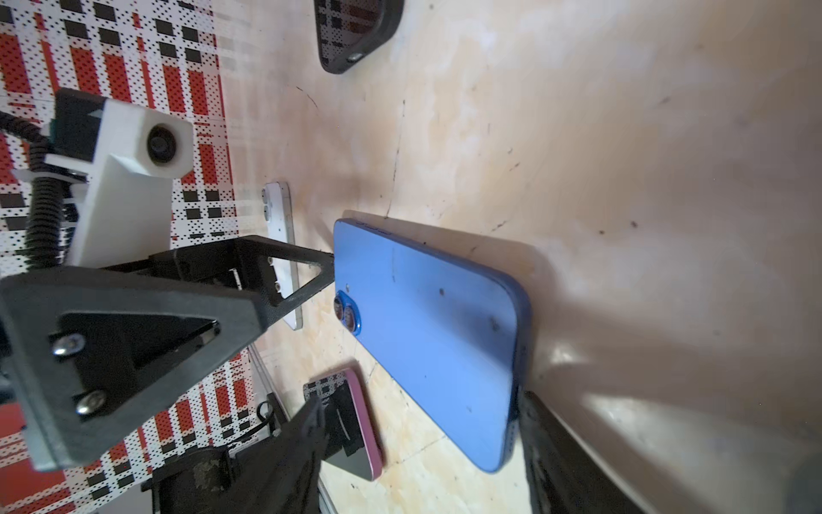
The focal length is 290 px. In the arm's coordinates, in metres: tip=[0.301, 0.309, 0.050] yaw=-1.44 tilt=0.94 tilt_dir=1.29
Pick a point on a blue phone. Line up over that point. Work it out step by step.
Blue phone: pixel (438, 313)
Where the gripper would land: (464, 386)
Error right in the picture ≈ -0.014 m
Error up in the picture ≈ 0.024 m
Picture right, in the arm's axes = (cos(yaw), sin(yaw)) = (cos(-1.44), sin(-1.44)) = (0.130, -0.991)
Picture up, in the arm's axes = (-sin(yaw), cos(yaw)) = (0.991, 0.130)
Move = error right * picture right + error up * picture up = -0.014 * (0.130, -0.991) + 0.024 * (0.991, 0.130) = (0.022, 0.017) m
Goal = tip + move = (0.301, 0.309) + (0.022, 0.017) = (0.323, 0.326) m
Length of the move = sqrt(0.022^2 + 0.017^2) = 0.028 m
Already lined up (within 0.02 m)? 0.028 >= 0.02, so no
